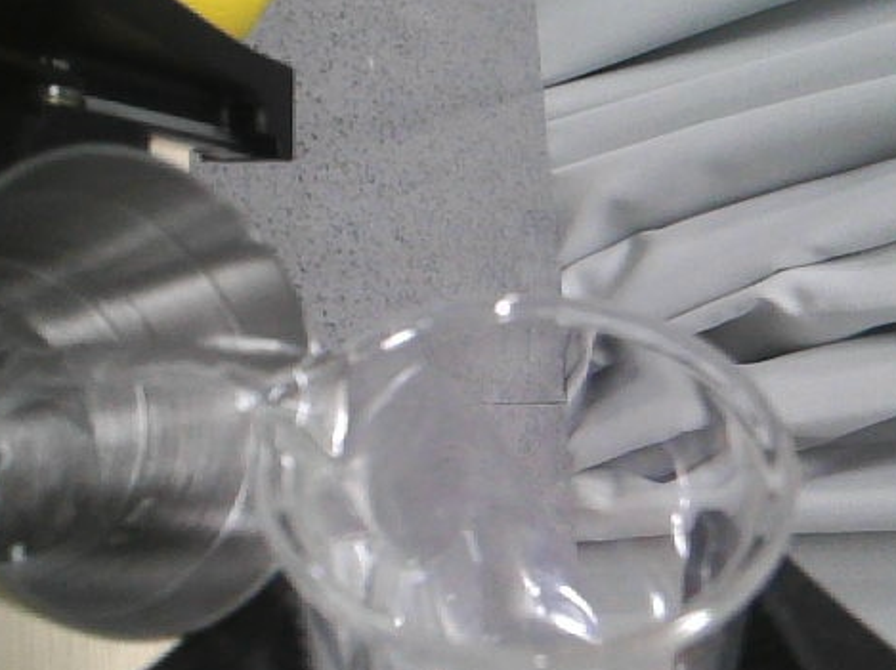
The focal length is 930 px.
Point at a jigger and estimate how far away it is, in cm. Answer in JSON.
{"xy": [107, 319], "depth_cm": 10.2}
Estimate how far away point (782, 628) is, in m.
0.086
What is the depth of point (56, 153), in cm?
8.3
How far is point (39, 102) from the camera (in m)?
0.114
